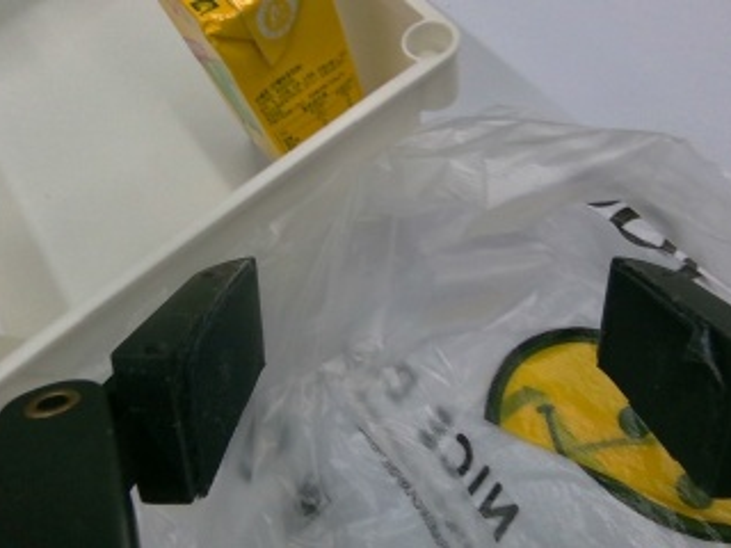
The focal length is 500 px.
| depth order the spot at 432,297 vs the spot at 517,492 - farther | spot at 432,297 |
| the spot at 428,229 vs the spot at 170,160 farther | spot at 170,160 |
| camera-nearest of the spot at 574,186 and the spot at 17,361 | spot at 574,186 |
| the spot at 44,371 camera distance (mm) | 159 |
